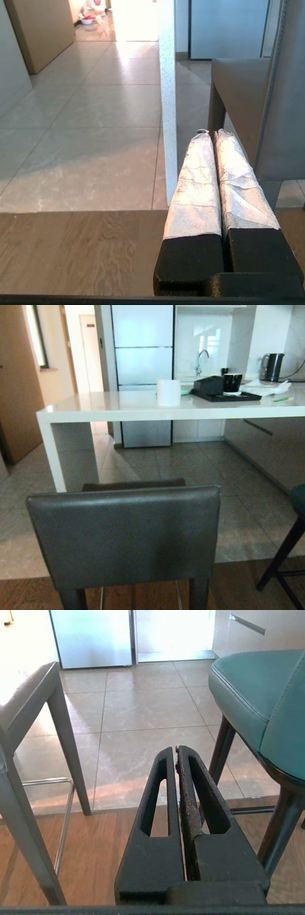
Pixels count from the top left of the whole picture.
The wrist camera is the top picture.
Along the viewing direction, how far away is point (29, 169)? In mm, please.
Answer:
around 1337 mm
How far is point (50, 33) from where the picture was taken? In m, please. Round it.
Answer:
around 2.51 m
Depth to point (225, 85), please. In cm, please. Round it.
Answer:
around 58 cm
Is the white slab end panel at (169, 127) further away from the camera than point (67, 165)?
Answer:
no
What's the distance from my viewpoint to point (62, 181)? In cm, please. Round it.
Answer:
around 126 cm
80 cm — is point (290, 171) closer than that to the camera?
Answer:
yes
